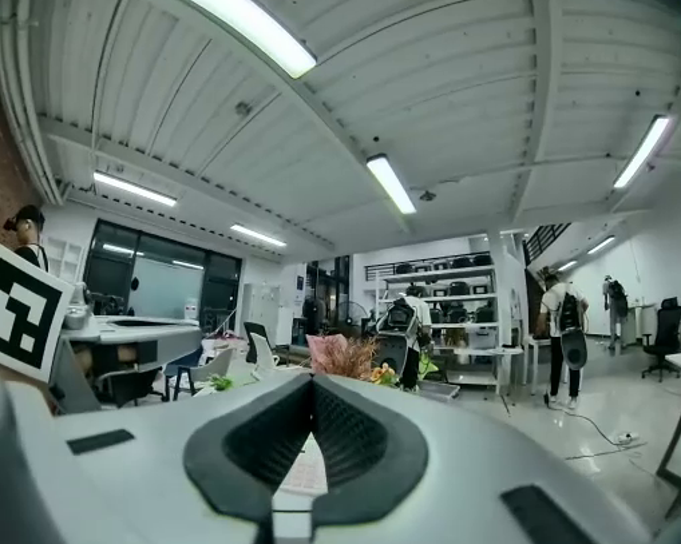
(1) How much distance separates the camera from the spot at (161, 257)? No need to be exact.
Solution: 3.3 m
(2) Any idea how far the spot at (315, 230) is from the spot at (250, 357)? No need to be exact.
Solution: 2.6 m
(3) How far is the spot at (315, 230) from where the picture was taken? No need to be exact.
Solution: 4.0 m
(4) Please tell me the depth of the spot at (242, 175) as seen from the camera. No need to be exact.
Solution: 2.3 m
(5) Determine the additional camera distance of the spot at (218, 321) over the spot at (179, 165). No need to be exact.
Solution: 2.2 m
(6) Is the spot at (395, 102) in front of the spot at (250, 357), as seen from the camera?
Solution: Yes
